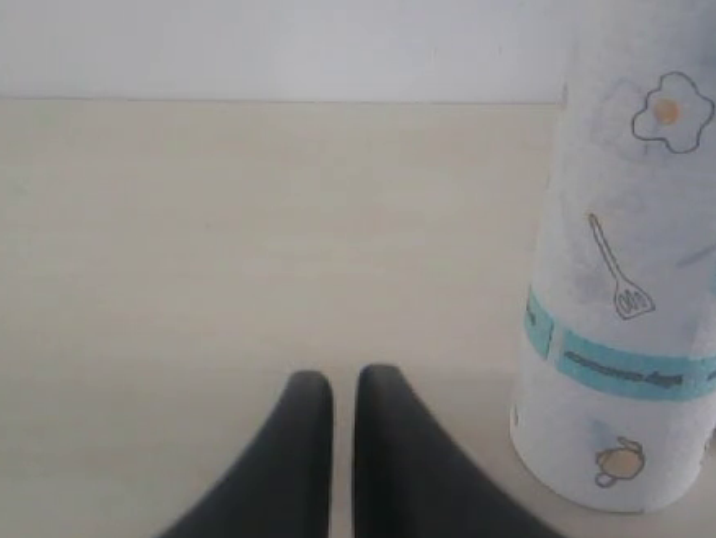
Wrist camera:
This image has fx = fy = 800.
- the roll camera distance: 25.9cm
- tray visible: no
- the spot at x=115, y=92 camera depth: 67.0cm
- camera-to-spot at x=566, y=494 distance: 33.4cm
